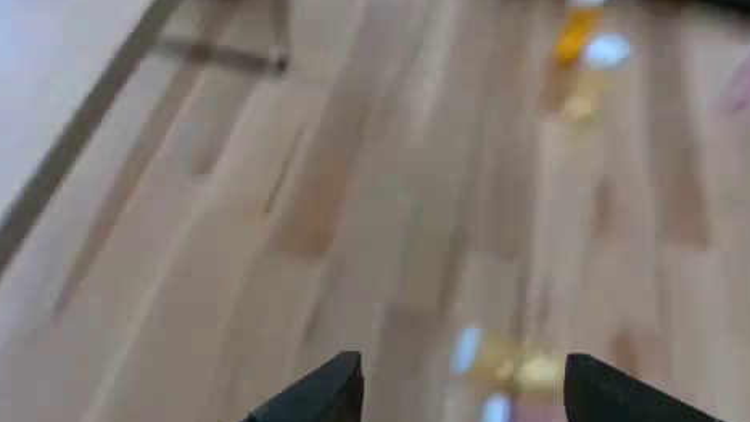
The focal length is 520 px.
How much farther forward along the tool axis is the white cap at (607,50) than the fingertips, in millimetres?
about 313 millimetres
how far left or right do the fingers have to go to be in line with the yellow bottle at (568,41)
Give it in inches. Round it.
right: 4 inches
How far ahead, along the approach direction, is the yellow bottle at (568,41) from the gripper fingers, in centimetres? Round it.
about 39 centimetres
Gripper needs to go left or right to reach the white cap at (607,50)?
right
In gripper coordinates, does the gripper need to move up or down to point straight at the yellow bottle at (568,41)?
up
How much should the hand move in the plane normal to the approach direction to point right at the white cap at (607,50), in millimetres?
right: 119 millimetres, up: 88 millimetres
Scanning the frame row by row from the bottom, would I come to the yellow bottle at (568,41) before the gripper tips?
no
